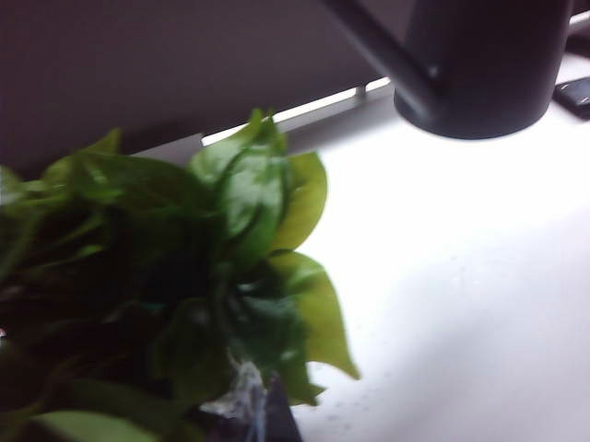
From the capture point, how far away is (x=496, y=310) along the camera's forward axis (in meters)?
0.43

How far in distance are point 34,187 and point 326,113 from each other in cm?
58.4

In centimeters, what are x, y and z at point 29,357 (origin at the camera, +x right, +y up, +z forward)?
(-11.3, -5.6, 17.4)

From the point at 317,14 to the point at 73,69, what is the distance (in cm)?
34.4

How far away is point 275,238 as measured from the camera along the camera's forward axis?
22.1 cm

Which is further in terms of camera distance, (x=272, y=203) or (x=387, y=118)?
(x=387, y=118)

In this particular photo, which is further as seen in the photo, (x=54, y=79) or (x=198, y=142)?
(x=198, y=142)

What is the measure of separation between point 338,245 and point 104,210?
36.1 centimetres

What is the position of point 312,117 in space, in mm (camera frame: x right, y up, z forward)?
(18, 185, 738)

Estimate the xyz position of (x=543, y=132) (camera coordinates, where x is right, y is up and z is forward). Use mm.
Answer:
(374, 140, 654)

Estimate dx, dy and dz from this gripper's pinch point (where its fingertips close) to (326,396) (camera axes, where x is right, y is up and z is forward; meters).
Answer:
(0.031, -0.121, 0.287)

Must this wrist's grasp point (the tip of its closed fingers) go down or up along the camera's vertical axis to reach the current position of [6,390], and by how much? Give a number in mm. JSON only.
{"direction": "down", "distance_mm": 32}

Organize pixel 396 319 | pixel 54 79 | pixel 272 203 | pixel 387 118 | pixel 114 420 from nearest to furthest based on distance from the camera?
pixel 114 420 < pixel 272 203 < pixel 396 319 < pixel 54 79 < pixel 387 118

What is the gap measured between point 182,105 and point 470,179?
1.393ft

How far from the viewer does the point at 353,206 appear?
56.3 centimetres

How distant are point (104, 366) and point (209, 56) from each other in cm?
50.7

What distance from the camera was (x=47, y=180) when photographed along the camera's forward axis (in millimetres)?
228

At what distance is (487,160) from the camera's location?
61.2 centimetres

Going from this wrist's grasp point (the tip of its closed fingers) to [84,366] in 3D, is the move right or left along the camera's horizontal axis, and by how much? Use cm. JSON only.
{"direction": "left", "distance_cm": 7.7}

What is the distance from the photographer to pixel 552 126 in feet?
2.18

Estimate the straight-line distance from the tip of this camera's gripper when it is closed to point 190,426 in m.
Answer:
0.08

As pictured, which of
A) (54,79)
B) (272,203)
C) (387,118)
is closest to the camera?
(272,203)

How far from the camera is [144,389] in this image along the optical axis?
167mm

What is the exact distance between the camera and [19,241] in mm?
160

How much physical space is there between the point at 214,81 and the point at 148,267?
46.9 centimetres

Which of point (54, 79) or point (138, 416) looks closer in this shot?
point (138, 416)

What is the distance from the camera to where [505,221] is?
1.711 ft
